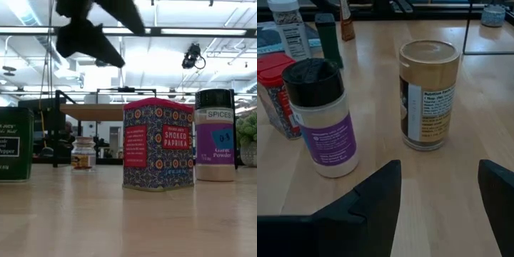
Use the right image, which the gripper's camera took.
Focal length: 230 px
Query: How far to the left or right of where the gripper is pointing is the garlic powder jar at pixel (321, 116)?
Result: 8.8 cm left
Query: What distance along the pointing axis separates the jaws from the garlic powder jar at pixel (321, 116)?
Result: about 8.1 cm
Query: if the hand moves 20 cm straight ahead, does it still fall short of the tan-lidded jar at pixel (429, 94)
Result: no
Query: how far should the hand go to the side and up or down to be in front of the tan-lidded jar at pixel (429, 94)
Result: 0.0 cm left, 0.7 cm up
